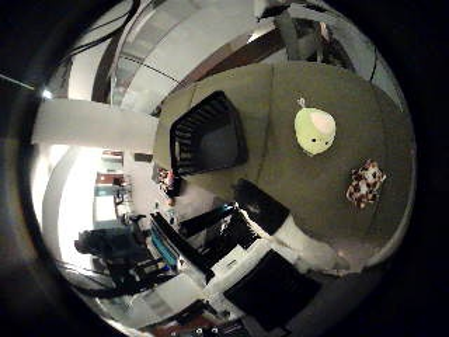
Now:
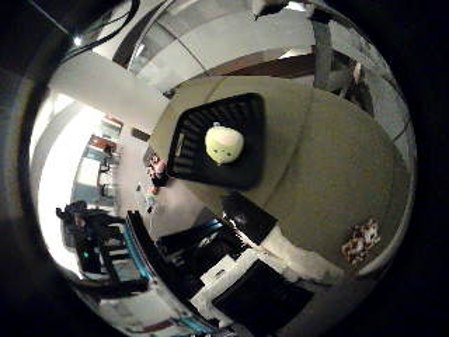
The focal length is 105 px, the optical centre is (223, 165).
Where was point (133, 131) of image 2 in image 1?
[135, 156]
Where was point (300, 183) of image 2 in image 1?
[282, 148]
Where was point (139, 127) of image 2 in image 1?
[139, 150]
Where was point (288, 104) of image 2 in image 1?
[254, 87]
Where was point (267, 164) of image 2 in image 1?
[250, 143]
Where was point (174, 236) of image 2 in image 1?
[191, 222]
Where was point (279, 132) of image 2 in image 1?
[252, 113]
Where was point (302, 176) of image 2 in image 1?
[281, 142]
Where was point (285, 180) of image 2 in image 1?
[268, 150]
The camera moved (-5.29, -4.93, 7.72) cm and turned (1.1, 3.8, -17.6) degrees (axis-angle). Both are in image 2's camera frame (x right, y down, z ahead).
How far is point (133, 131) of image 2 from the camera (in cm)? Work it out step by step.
In image 1: (135, 156)
Lens distortion: too large to triangulate
Depth ≈ 164.8 cm
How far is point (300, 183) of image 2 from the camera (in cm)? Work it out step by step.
In image 1: (282, 148)
Lens distortion: too large to triangulate
Depth ≈ 29.7 cm
